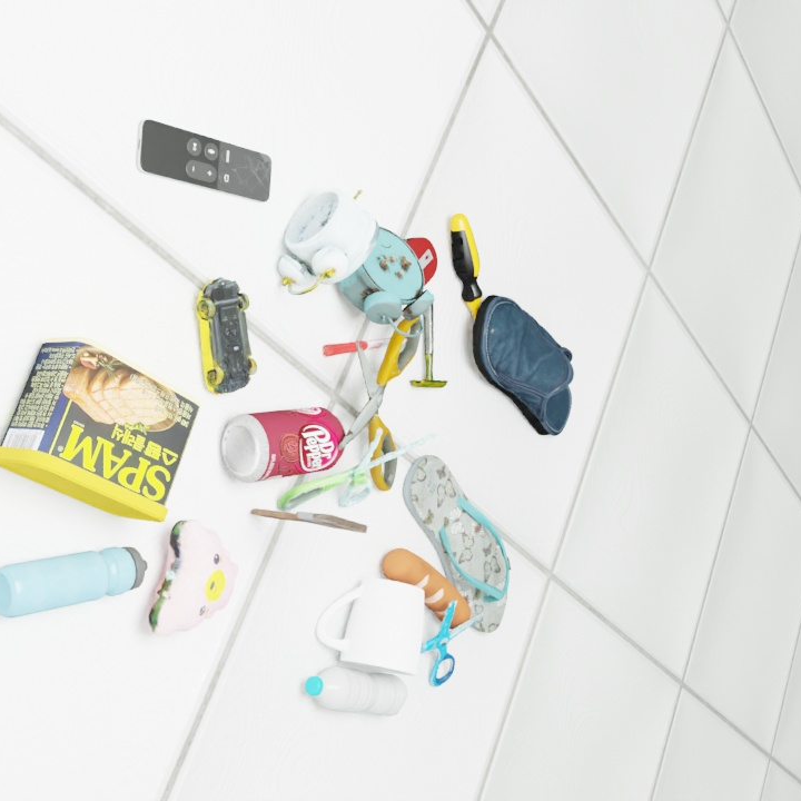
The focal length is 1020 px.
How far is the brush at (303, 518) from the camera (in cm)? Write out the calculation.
Edges: (253, 509), (367, 527)
Physical span across the line of sight ≈ 10.4 cm
Apparent span = √((367 - 253)² + (527 - 509)²) = 115 px
Distance = focal length · physical span / apparent span = 1020 · 10.4 / 115 = 92.2 cm
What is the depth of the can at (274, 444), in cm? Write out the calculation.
Edges: (220, 450), (344, 434)
Physical span across the line of sight ≈ 11.8 cm
Apparent span = √((344 - 220)² + (450 - 434)²) = 125 px
Distance = focal length · physical span / apparent span = 1020 · 11.8 / 125 = 96.3 cm
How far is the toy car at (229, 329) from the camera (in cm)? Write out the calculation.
Edges: (218, 278), (230, 392)
Physical span across the line of sight ≈ 10.4 cm
Apparent span = √((230 - 218)² + (392 - 278)²) = 115 px
Distance = focal length · physical span / apparent span = 1020 · 10.4 / 115 = 92.2 cm
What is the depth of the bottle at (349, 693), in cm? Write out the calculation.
Edges: (303, 683), (405, 701)
Physical span across the line of sight ≈ 10.8 cm
Apparent span = √((405 - 303)² + (701 - 683)²) = 104 px
Distance = focal length · physical span / apparent span = 1020 · 10.8 / 104 = 105.9 cm
